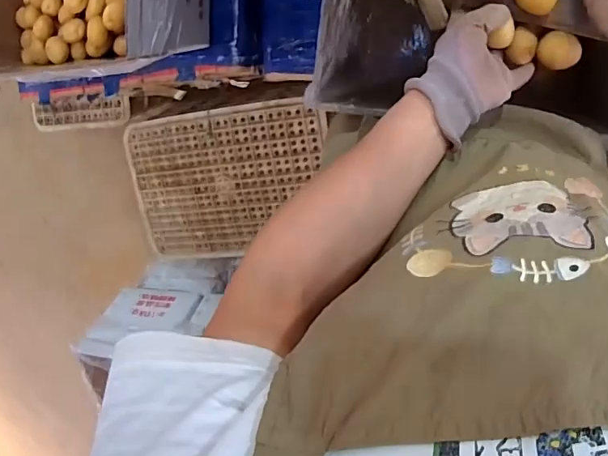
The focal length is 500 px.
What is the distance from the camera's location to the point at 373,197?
1.212 ft

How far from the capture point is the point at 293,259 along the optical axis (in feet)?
1.13

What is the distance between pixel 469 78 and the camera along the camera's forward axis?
1.235ft

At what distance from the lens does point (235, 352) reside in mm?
279

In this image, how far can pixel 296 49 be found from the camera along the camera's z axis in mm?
828

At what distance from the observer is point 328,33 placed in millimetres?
507

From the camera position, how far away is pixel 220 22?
900 mm

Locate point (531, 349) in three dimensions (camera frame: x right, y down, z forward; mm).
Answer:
(96, 55, 199)

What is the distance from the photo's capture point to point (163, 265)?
1.37 m

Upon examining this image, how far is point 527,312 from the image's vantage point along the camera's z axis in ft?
0.70
